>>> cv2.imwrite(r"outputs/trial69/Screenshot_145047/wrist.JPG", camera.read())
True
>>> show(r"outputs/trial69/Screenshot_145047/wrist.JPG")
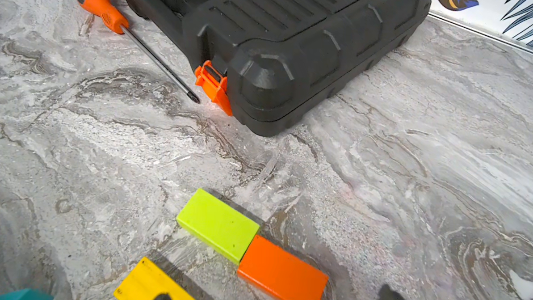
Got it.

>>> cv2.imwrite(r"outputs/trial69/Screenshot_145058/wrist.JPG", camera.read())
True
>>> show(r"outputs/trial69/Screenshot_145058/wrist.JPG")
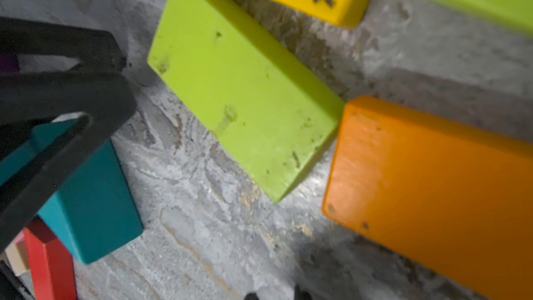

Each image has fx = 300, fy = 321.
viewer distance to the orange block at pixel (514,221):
6 cm
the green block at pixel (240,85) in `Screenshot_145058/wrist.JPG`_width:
3 cm
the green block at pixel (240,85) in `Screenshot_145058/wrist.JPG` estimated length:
6 cm
